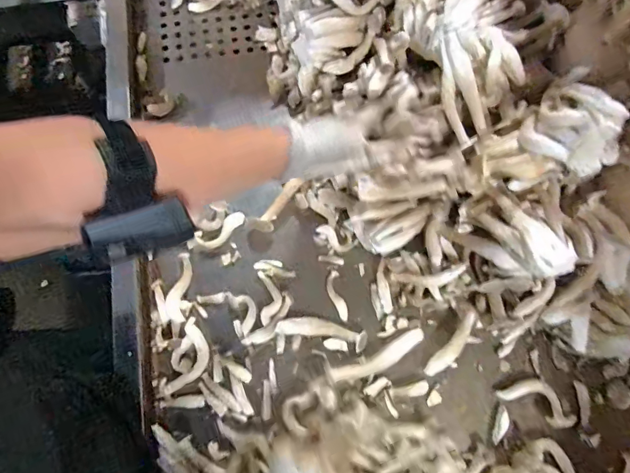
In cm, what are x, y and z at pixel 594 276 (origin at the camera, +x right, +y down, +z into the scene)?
(28.2, 4.0, 41.6)

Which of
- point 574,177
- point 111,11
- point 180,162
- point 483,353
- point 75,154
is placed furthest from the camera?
point 111,11

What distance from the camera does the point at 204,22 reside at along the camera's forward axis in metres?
0.634

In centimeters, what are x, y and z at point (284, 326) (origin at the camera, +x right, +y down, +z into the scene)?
(-3.5, 10.4, 49.4)

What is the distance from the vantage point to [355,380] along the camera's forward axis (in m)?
0.486

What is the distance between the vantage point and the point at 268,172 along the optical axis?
39.5 cm

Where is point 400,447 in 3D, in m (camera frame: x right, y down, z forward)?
(0.091, 0.225, 0.451)

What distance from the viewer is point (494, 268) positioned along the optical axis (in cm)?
46.5

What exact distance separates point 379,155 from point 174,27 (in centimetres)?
42.2

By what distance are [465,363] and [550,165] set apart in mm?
240

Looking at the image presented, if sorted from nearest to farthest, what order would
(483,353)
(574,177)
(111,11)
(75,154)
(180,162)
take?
(75,154) → (180,162) → (574,177) → (483,353) → (111,11)

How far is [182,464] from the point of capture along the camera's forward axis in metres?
0.463

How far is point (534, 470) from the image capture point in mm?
441

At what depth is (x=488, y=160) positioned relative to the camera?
413mm

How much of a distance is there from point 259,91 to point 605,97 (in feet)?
1.517

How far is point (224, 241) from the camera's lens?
1.745 ft

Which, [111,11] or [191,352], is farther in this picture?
[111,11]

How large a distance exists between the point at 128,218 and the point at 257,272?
23.1 centimetres

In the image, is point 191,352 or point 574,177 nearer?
point 574,177

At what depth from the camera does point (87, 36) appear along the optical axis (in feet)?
4.639

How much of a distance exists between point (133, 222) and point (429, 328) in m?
0.348

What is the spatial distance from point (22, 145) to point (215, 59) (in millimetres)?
388

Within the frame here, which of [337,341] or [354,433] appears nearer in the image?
[354,433]
